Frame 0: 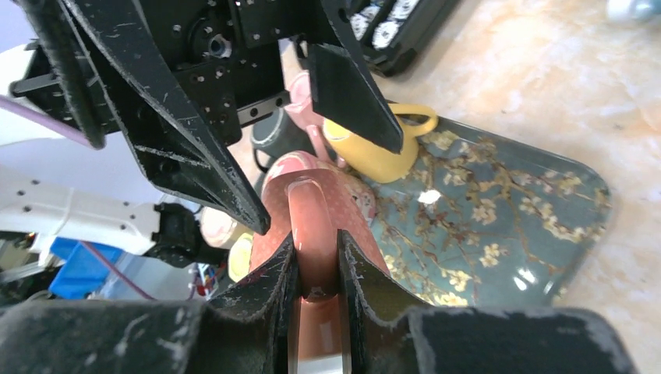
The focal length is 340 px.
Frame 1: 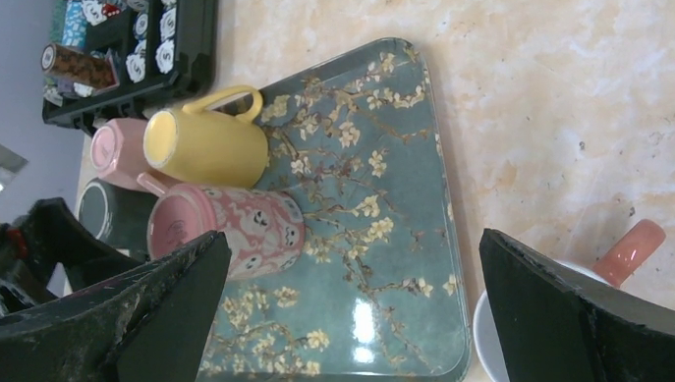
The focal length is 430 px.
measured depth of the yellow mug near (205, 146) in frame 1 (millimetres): 410
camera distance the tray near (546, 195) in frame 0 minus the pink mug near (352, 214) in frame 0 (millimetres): 146
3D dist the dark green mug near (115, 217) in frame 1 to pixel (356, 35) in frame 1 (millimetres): 325
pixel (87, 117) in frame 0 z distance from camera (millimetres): 154
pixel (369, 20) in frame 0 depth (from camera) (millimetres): 466
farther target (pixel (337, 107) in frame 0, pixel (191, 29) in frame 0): pixel (337, 107) in frame 0
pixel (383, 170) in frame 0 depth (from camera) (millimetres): 403
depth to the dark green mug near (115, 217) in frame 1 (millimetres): 480
